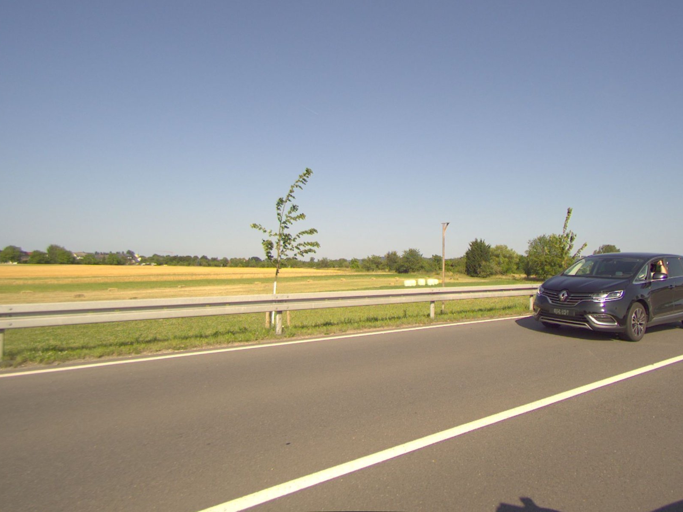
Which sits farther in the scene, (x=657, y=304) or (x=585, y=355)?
(x=657, y=304)

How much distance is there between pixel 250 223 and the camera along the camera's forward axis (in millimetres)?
11995

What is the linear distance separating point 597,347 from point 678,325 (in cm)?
424

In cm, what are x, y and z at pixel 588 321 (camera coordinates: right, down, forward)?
(568, 145, 944)

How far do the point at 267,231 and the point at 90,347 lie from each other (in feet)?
37.9

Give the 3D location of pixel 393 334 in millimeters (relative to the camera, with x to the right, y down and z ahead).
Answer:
(975, 1398, 7752)

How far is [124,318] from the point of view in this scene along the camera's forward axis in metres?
6.41

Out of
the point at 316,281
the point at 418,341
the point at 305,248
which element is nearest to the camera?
the point at 418,341

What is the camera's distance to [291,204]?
40.0ft

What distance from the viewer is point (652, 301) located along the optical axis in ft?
26.8

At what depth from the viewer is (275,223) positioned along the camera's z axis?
11744mm

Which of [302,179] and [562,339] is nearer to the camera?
[562,339]

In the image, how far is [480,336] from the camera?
25.1 ft

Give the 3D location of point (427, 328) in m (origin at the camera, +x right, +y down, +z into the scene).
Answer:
(1.74, 1.40, 8.38)

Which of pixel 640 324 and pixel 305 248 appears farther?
pixel 305 248

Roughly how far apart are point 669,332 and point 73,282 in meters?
68.8

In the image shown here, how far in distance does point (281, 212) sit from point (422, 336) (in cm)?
600

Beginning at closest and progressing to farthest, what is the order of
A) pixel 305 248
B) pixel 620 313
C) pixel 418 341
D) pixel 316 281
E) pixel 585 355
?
pixel 585 355, pixel 418 341, pixel 620 313, pixel 305 248, pixel 316 281

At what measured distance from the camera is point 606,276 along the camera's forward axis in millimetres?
8357

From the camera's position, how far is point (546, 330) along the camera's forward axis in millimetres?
8261

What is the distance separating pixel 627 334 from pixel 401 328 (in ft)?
14.6

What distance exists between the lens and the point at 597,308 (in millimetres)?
8112

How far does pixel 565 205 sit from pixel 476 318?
1347cm
